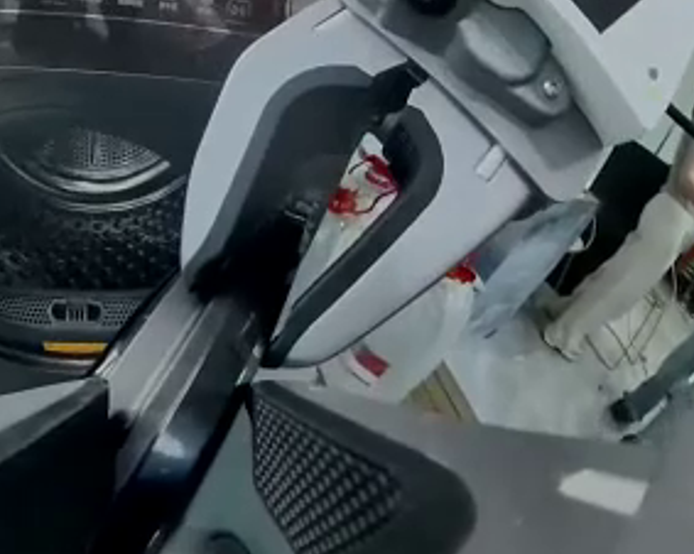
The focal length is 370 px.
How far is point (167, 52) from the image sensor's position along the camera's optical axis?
219mm

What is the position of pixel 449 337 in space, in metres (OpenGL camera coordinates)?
(0.221, -0.128, -0.862)

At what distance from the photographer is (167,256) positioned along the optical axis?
421 mm

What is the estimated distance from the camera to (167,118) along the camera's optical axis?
264 millimetres

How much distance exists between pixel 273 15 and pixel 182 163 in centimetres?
15.8

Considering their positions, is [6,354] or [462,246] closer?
[462,246]

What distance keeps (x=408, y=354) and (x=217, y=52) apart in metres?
0.763

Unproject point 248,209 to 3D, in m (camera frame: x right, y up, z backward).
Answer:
(-0.033, 0.023, -0.126)

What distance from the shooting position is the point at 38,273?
35.5 centimetres

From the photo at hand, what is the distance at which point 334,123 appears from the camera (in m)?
0.140

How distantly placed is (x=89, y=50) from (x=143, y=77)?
0.048 metres

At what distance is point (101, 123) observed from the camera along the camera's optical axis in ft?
0.785

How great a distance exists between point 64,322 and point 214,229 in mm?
459

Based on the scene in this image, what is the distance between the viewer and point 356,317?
118 mm

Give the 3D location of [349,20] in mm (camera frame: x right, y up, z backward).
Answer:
(7, 86, -114)

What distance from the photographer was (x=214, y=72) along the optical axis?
0.250 m

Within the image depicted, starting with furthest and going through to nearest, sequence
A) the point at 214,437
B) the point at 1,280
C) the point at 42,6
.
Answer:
the point at 1,280 → the point at 42,6 → the point at 214,437

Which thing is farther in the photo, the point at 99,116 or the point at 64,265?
the point at 64,265

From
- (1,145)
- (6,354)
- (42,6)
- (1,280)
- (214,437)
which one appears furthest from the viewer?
(6,354)

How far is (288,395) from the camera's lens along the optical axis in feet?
0.318

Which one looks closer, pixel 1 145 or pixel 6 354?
pixel 1 145

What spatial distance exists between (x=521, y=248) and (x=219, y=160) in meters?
1.308

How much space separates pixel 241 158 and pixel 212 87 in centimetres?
19.2
